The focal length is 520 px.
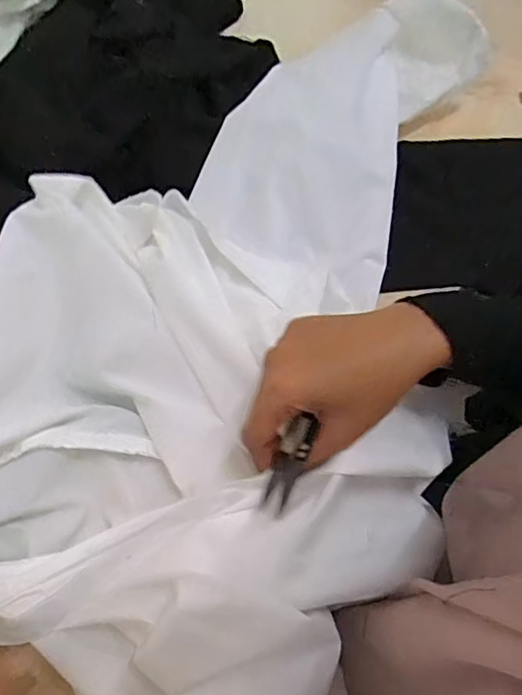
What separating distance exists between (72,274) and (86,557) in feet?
0.593

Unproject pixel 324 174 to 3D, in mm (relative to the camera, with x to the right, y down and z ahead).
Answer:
(49, -129, 474)

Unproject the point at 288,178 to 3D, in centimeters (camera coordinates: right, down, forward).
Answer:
(1.9, -12.5, 46.9)

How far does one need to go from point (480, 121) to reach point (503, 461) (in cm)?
37.3

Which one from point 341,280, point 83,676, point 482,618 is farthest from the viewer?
point 341,280

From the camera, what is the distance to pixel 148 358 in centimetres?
35.7

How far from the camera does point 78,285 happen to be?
1.135 ft

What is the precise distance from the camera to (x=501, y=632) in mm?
207

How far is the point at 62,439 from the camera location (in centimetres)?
32.6

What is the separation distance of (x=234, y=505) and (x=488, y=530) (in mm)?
162

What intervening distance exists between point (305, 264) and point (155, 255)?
5.12 inches

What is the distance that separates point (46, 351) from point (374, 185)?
0.992 feet

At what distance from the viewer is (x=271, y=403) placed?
291mm

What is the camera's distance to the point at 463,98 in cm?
58.5

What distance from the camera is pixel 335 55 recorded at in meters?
0.534

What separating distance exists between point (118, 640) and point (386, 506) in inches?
7.62

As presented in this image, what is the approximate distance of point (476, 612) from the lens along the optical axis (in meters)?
0.233

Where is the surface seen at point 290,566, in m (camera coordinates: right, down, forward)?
(0.017, 0.139, 0.296)

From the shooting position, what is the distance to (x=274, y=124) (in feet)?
1.557

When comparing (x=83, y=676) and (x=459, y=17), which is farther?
(x=459, y=17)

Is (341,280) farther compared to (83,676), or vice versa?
(341,280)

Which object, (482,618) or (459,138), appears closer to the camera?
(482,618)

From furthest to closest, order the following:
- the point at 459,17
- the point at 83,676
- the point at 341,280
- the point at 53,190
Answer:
the point at 459,17, the point at 341,280, the point at 53,190, the point at 83,676
